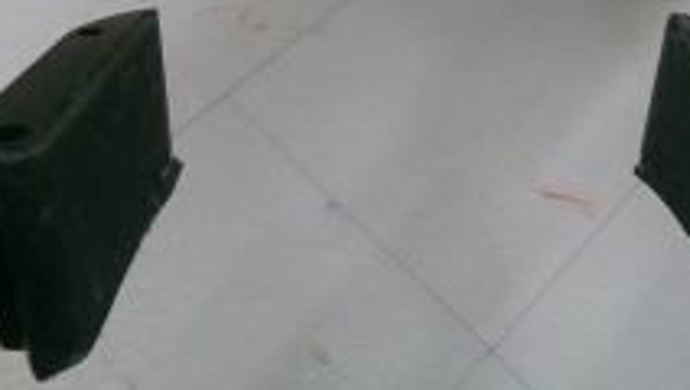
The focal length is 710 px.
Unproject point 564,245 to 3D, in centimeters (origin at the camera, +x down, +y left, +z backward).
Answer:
(1.2, -5.2, -16.7)

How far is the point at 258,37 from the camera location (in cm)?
19.4

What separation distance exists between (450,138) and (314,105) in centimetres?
3.6

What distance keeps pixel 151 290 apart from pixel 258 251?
0.085ft

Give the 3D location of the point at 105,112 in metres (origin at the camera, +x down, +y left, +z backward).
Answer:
(-0.011, 0.030, -0.089)

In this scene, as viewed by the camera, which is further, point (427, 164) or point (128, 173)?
point (427, 164)

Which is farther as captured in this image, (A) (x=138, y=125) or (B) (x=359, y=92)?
(B) (x=359, y=92)

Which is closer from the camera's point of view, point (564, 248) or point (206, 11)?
point (564, 248)

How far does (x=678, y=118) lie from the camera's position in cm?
9.9

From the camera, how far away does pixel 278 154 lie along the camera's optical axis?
0.586 ft

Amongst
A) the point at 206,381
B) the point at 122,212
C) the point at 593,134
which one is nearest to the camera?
the point at 122,212

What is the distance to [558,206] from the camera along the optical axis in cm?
17.1

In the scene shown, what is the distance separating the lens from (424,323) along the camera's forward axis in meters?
0.161

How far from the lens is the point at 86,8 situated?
200 millimetres

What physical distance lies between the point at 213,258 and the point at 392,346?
4.6cm

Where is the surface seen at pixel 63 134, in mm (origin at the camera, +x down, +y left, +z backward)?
(-7, 31, -79)

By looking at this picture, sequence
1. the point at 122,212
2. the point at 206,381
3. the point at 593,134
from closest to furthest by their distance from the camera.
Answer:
the point at 122,212 < the point at 206,381 < the point at 593,134

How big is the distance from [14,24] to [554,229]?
0.157 metres

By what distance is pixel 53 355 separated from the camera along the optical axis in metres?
0.084

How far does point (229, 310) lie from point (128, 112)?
77 mm

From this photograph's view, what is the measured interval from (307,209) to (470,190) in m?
0.040

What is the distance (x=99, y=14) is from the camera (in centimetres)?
19.9

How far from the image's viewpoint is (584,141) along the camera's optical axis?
178mm
